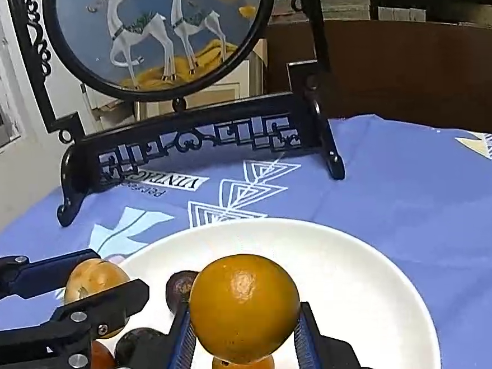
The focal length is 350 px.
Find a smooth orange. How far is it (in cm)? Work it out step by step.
Location: (244, 299)
Edges: (195, 333), (292, 280)
Size in the image = √((292 - 195)² + (333 - 280)²) = 111 px
Actual size ≈ 3.4 cm
Distance from the camera = focal length · actual size / size in the image = 350 · 3.4 / 111 = 10.7 cm
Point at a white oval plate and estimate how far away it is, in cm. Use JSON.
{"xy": [362, 302], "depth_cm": 23.1}
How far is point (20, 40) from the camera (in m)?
0.36
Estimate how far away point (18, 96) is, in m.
1.06
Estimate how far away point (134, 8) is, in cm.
35.4
